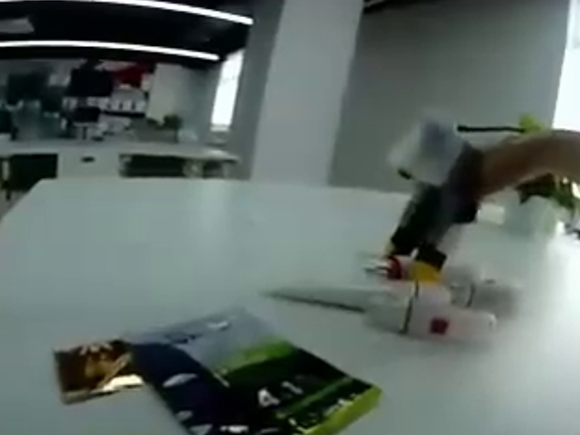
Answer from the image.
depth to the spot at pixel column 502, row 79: 102 inches.
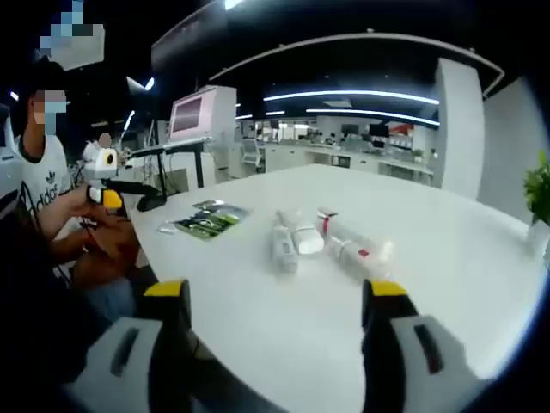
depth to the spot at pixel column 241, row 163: 156 inches.
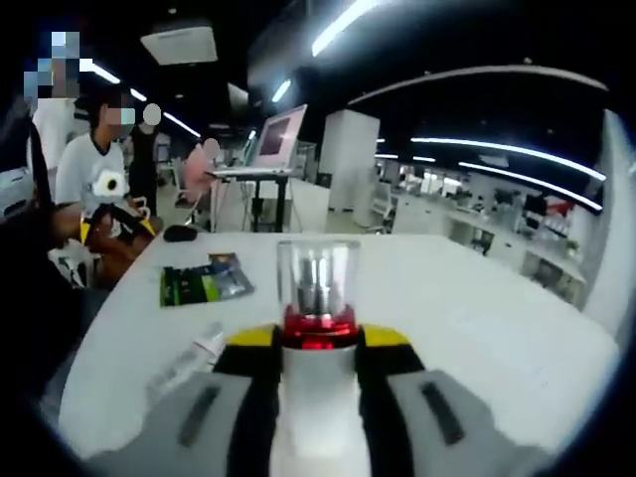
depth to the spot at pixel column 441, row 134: 151 inches.
